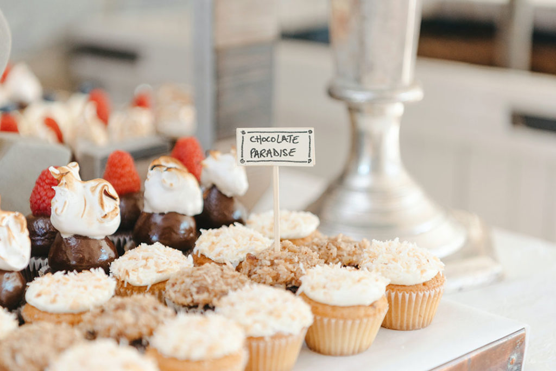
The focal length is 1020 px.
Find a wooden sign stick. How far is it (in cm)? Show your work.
Location: (277, 207)
Opposite edges: (275, 165), (277, 252)
Span in pixels = sqrt((277 - 275)**2 + (252 - 165)**2) = 87 px
Actual span ~ 5.1 cm
Distance from the camera = focal length * actual span / span in pixels = 1020 * 5.1 / 87 = 59.8 cm
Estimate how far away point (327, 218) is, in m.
0.75
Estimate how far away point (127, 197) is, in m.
0.66
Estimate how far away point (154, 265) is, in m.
0.58
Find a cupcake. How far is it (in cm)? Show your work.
Location: (83, 221)
Opposite edges: (76, 162), (84, 269)
Span in pixels = sqrt((84 - 76)**2 + (269 - 162)**2) = 107 px
Actual span ~ 6.1 cm
Distance from the camera = focal length * actual span / span in pixels = 1020 * 6.1 / 107 = 58.1 cm
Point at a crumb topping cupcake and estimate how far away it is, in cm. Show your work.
Location: (125, 319)
Opposite edges: (77, 327), (174, 311)
Span in pixels = sqrt((174 - 77)**2 + (327 - 311)**2) = 98 px
Actual span ~ 5.0 cm
Distance from the camera = focal length * actual span / span in pixels = 1020 * 5.0 / 98 = 52.0 cm
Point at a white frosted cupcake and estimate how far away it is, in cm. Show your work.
Location: (67, 296)
Opposite edges: (21, 310), (114, 282)
Span in pixels = sqrt((114 - 21)**2 + (310 - 282)**2) = 97 px
Actual span ~ 5.2 cm
Distance from the camera = focal length * actual span / span in pixels = 1020 * 5.2 / 97 = 54.7 cm
